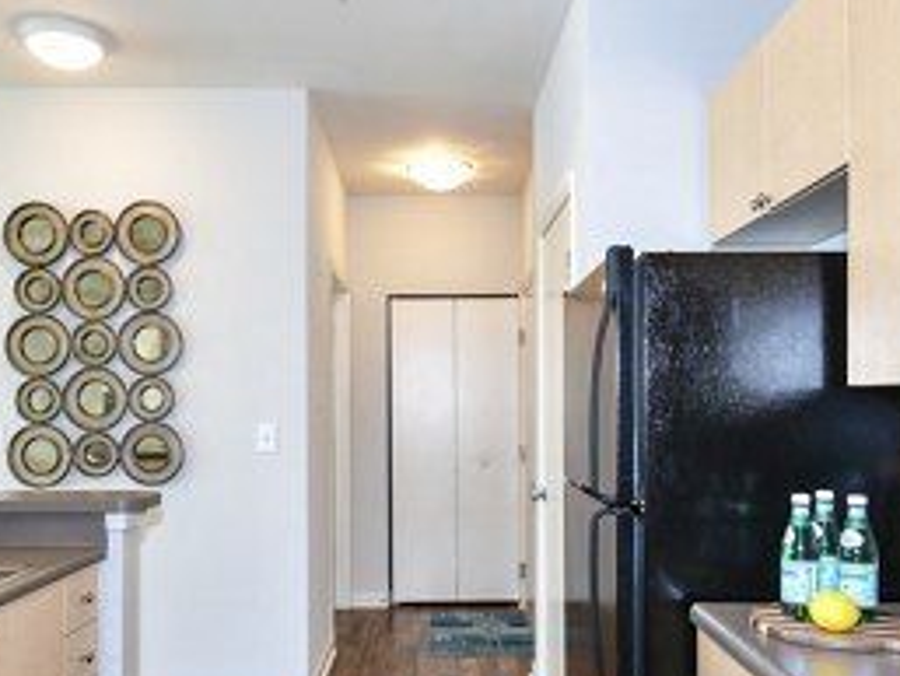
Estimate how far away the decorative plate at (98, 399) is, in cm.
397.1
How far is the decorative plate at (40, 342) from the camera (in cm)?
395.9
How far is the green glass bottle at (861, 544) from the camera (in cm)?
174.3
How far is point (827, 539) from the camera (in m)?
1.78
